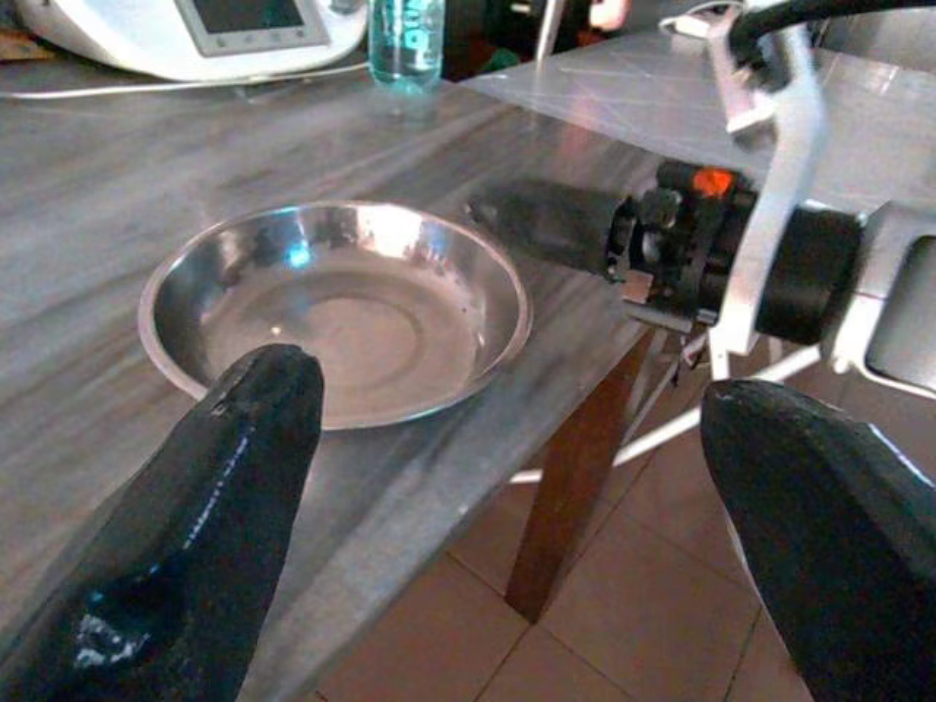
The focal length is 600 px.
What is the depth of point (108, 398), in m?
0.227
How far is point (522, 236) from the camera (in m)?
0.268
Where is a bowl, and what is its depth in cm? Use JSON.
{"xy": [338, 307], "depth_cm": 28.3}
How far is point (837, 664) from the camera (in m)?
0.070
